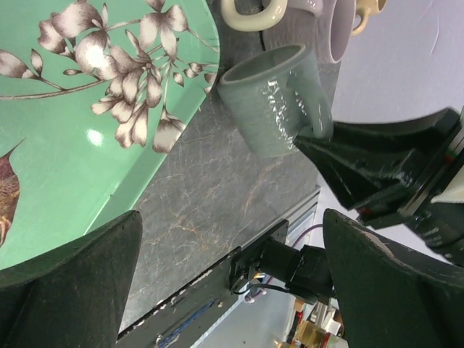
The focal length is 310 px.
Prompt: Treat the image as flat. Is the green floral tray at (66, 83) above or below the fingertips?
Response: Above

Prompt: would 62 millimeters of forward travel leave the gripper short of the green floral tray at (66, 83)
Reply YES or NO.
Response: YES

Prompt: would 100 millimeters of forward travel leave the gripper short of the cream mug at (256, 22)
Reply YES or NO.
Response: YES

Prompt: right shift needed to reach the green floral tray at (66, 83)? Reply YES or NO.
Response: NO

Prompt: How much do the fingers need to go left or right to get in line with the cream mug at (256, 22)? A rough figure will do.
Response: Right: 2 centimeters

